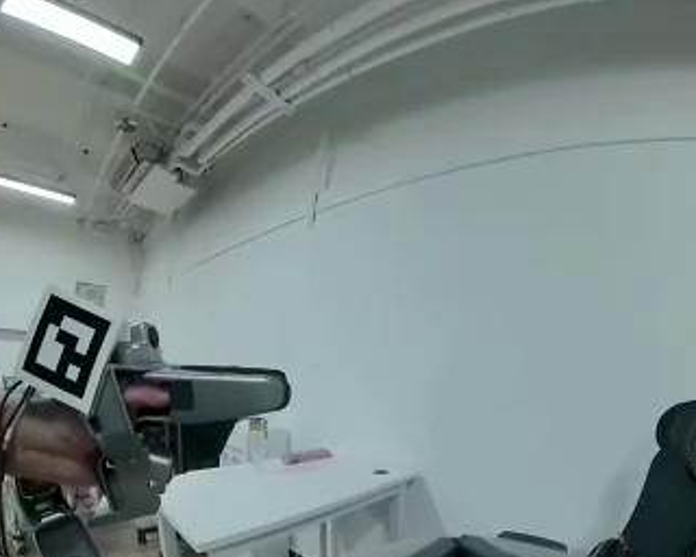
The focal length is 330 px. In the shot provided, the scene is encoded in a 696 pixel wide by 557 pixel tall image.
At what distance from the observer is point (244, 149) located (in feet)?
10.444

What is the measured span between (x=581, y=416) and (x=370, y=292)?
3.606ft

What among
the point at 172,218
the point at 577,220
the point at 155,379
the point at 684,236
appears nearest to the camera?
the point at 155,379

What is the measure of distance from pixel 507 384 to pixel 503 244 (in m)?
0.556

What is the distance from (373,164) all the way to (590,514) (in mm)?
1965

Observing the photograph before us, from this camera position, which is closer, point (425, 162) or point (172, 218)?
point (425, 162)

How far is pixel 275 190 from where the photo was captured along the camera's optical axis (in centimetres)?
255.8

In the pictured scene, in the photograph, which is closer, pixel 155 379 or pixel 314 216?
pixel 155 379

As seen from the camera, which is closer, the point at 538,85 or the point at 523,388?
the point at 523,388

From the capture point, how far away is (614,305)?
0.868m

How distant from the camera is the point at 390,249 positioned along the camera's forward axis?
1.627 meters

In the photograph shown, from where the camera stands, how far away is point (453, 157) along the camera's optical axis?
5.052 feet

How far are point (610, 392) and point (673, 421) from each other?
31.0 centimetres

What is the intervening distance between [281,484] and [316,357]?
799mm

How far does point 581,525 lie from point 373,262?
57.70 inches

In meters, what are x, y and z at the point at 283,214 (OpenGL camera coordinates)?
(-0.433, 0.432, -2.377)

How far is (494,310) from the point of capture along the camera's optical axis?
1.168 metres

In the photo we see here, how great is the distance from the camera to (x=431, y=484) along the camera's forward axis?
1.117 metres

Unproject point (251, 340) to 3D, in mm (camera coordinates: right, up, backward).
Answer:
(-655, -389, -2263)

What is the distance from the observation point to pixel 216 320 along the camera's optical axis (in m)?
2.698

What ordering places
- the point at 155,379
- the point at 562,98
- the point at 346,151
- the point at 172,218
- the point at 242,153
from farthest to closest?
the point at 172,218
the point at 242,153
the point at 346,151
the point at 562,98
the point at 155,379

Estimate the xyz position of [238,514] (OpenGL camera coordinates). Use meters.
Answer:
(-0.333, -0.584, -0.747)

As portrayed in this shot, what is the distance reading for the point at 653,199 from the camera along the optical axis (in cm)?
87.4
